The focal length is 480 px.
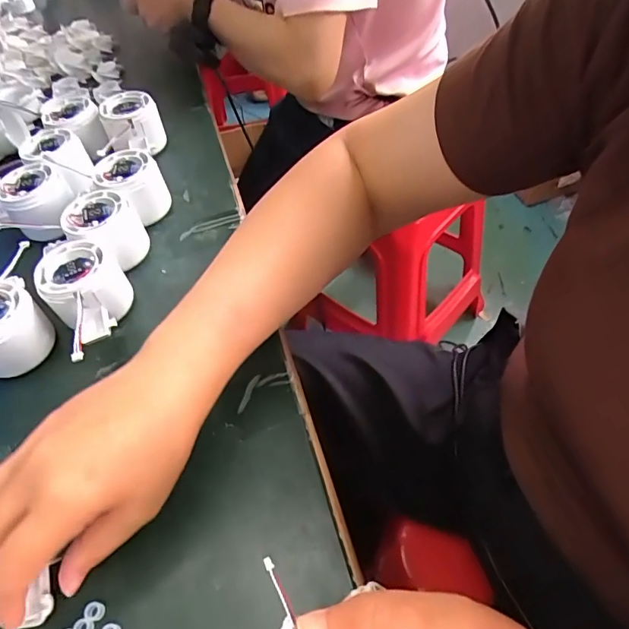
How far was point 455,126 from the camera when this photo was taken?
0.280 meters

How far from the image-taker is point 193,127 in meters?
0.574

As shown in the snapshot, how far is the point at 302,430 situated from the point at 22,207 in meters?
0.325

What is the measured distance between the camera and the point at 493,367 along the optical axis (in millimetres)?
455

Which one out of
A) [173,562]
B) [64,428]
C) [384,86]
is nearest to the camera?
[64,428]

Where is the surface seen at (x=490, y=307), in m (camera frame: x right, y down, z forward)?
(0.479, -0.020, 1.302)

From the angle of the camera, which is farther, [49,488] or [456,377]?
[456,377]

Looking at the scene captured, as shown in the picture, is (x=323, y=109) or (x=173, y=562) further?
(x=323, y=109)

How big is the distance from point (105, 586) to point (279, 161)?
0.698 meters

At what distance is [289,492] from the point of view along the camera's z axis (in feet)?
0.939

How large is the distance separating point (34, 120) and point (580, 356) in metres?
0.607

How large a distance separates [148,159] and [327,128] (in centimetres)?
41.5

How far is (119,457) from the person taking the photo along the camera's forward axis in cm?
23.5

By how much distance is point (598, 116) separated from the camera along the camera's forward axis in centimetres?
22.1

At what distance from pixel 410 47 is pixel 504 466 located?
0.551 metres

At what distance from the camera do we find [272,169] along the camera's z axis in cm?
83.5

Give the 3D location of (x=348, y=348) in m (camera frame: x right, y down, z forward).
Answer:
(0.038, 0.038, 0.538)

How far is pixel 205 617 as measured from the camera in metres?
0.252

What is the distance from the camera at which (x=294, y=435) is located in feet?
1.018

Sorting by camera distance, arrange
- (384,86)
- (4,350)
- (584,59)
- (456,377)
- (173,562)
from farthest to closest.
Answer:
1. (384,86)
2. (456,377)
3. (4,350)
4. (173,562)
5. (584,59)

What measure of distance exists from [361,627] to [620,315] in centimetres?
17.9

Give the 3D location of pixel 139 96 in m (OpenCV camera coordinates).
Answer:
(-0.183, -0.228, 0.499)

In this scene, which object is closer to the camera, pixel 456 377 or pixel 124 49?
pixel 456 377
